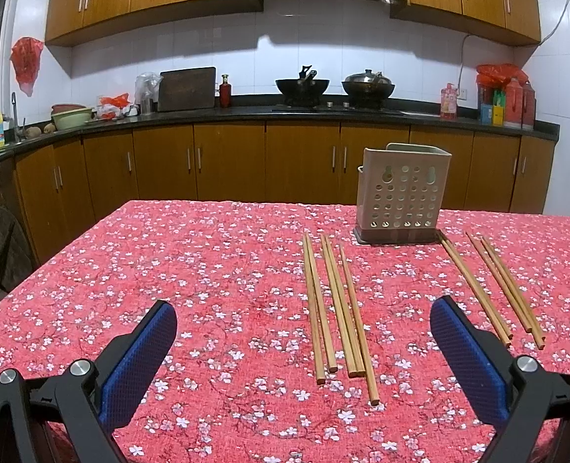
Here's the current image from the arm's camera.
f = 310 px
In camera coordinates, the point at (x=468, y=335) has a depth of 0.3 feet.
The depth of the point at (x=540, y=117) is 5.0 feet.
Between the point at (x=464, y=443) and the point at (x=509, y=45), the one more in the foreground is the point at (x=464, y=443).
In camera coordinates, the point at (x=363, y=364) has a depth of 0.8 feet.
From the viewpoint of this photo, the point at (x=329, y=181) is 5.2 feet away.
The point at (x=148, y=190) lies at roughly 5.3 feet from the camera.
